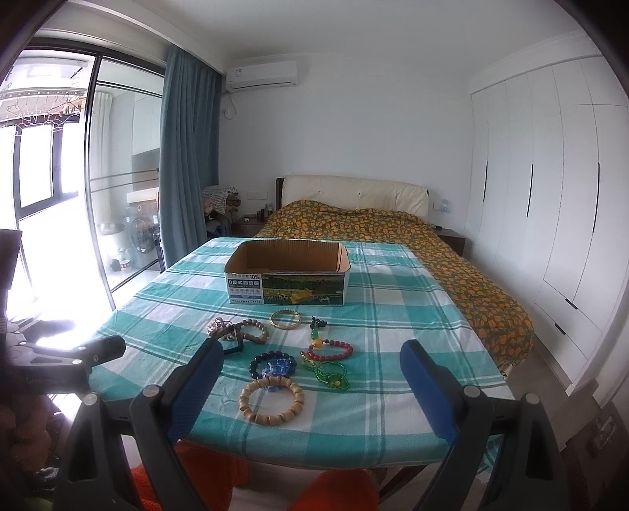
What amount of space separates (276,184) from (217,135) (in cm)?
104.2

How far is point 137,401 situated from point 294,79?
117.19 inches

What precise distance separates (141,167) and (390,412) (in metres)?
3.338

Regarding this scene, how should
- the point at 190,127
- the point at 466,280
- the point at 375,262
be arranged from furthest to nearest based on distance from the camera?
the point at 190,127 → the point at 466,280 → the point at 375,262

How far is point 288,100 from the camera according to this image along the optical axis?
2.308 metres

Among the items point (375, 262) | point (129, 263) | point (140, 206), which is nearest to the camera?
point (375, 262)

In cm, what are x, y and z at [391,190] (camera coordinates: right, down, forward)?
(91.2, -91.7, 248.0)

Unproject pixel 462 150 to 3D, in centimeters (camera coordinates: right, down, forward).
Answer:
(190.2, -152.5, 229.6)

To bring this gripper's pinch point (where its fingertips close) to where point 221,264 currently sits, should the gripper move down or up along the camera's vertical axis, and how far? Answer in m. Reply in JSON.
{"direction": "up", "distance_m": 0.064}

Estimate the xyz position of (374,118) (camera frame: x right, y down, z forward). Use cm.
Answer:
(74.9, -177.7, 231.1)

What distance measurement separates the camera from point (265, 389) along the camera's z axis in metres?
0.333

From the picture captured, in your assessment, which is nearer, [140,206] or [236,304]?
[236,304]

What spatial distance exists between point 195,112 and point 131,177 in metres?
1.201

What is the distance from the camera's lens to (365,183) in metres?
2.485

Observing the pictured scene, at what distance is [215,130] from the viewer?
8.025 ft

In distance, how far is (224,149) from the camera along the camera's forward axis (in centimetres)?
262.0

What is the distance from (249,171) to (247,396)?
2.865 meters

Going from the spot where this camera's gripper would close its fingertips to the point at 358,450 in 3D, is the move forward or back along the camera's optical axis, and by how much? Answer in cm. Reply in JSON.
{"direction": "forward", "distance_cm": 11.1}

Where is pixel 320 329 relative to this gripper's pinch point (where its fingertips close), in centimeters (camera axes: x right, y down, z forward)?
(2.0, 8.0, 35.2)

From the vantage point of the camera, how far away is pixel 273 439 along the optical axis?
0.254 m

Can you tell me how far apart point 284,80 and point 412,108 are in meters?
1.527

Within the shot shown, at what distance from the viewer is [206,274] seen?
0.711m

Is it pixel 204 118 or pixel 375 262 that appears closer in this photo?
pixel 375 262

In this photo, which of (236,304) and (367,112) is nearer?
(236,304)

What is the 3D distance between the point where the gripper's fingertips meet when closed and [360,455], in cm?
23.1

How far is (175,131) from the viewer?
5.195 ft

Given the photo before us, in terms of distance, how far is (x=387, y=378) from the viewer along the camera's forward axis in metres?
0.353
